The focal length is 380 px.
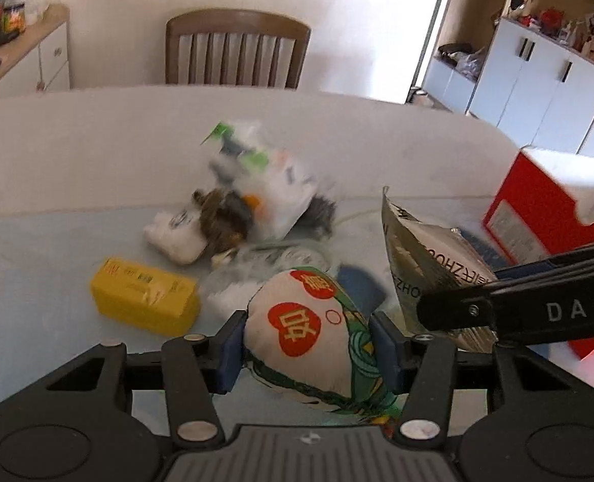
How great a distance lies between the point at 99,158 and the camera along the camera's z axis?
38.0 centimetres

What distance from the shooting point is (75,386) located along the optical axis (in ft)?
0.257

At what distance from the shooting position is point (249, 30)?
1.023m

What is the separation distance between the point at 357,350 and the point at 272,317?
34 millimetres

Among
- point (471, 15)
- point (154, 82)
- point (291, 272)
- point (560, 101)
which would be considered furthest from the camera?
point (471, 15)

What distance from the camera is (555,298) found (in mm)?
95

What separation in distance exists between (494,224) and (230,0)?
3.454 ft

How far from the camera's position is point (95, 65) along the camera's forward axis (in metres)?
1.004

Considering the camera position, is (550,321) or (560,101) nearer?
(550,321)

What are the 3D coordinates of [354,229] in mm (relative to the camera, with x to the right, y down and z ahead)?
(55, -11, 367)

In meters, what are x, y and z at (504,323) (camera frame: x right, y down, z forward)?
(0.069, 0.028, 0.111)

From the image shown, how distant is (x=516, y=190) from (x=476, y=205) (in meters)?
0.092

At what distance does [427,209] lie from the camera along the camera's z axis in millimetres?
418

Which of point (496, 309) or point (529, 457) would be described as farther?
point (496, 309)

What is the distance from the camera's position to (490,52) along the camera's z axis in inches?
86.82

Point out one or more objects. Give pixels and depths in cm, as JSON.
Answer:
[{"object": "yellow box", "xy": [143, 295], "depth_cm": 23.0}, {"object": "small stuffed pouch", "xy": [313, 342], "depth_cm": 13.3}]

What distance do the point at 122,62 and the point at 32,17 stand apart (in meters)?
0.361

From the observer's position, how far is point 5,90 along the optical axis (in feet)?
1.688
